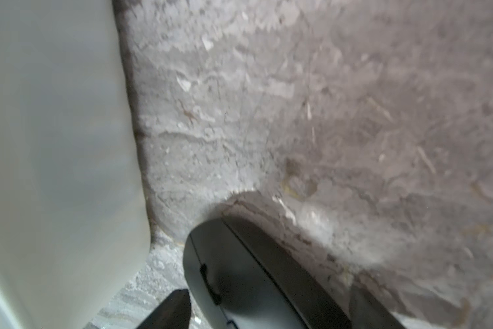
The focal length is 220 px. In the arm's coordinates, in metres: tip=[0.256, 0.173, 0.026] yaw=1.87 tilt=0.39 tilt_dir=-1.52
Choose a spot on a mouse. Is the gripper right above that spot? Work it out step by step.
Mouse: pixel (281, 326)
Where the gripper would land: (273, 300)
Error right in the picture ≈ 0.007 m
Error up in the picture ≈ -0.001 m
Picture right, in the arm's axes = (cos(yaw), sin(yaw)) = (cos(1.87), sin(1.87)) = (-0.295, 0.956)
Picture up, in the arm's axes = (-sin(yaw), cos(yaw)) = (-0.956, -0.295)
Move = error right × picture right + error up × picture up = 0.007 × (-0.295, 0.956) + (-0.001) × (-0.956, -0.295) = (-0.001, 0.007) m
Target = tip + move = (0.256, 0.173) + (-0.001, 0.007) = (0.255, 0.180) m
Length of the move = √((-0.001)² + 0.007²) = 0.007 m
Lined up (within 0.02 m)? 0.007 < 0.02, so yes
